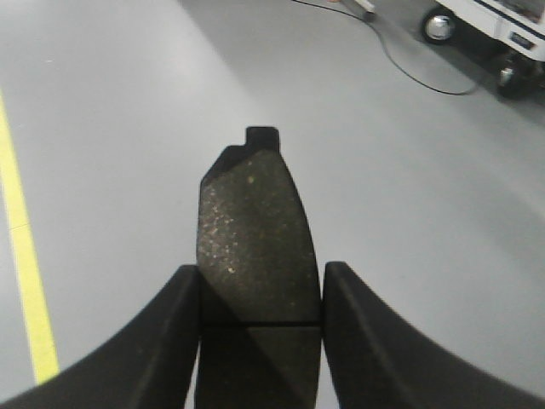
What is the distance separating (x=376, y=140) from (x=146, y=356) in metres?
1.70

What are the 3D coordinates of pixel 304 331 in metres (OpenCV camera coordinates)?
(0.012, 0.040, 0.117)

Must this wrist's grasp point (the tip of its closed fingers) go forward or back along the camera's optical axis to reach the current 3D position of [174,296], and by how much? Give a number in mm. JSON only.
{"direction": "back", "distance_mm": 25}

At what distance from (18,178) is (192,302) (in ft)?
4.21

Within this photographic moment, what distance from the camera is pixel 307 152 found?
1621 millimetres

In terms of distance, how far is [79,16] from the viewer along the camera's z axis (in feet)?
7.08

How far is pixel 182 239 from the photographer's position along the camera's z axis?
51.64 inches

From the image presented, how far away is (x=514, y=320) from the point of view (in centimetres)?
120.8

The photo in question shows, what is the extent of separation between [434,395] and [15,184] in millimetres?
1328

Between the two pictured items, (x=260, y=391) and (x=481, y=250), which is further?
(x=481, y=250)

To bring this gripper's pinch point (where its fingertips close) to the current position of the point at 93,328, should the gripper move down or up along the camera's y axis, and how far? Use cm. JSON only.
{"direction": "down", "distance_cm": 34.6}

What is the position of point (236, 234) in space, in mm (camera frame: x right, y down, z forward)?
(-8, 15, 126)

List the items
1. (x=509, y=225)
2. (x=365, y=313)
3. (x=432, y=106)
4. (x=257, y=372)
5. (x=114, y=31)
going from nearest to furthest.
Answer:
(x=365, y=313)
(x=257, y=372)
(x=509, y=225)
(x=432, y=106)
(x=114, y=31)

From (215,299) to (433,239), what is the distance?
1.39 m

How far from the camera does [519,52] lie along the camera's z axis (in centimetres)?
182.7

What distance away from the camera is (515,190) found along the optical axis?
60.91 inches

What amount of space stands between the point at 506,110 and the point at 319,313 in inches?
82.03

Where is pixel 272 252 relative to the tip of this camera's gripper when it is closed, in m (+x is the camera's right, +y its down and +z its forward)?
(0.003, -0.011, 0.002)

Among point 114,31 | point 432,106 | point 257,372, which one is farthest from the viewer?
point 114,31

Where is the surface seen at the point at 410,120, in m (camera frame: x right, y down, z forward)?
(0.626, -0.278, 1.790)

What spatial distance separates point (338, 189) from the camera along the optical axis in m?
1.50

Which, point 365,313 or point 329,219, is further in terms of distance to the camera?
point 329,219

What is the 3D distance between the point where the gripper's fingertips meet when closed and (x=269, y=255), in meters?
0.01

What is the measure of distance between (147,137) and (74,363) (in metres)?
0.84

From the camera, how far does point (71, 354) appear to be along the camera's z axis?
1070 mm

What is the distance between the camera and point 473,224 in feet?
4.69

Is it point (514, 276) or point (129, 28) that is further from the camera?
point (129, 28)
